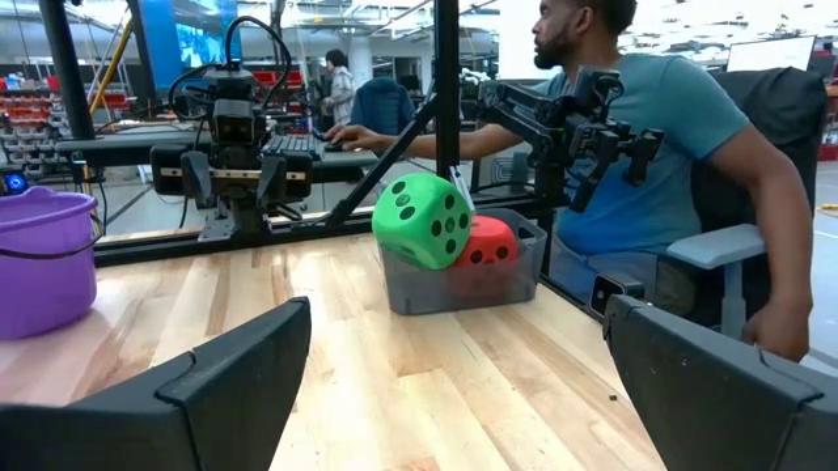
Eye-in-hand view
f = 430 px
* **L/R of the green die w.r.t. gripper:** Left
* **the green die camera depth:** 41.9 cm
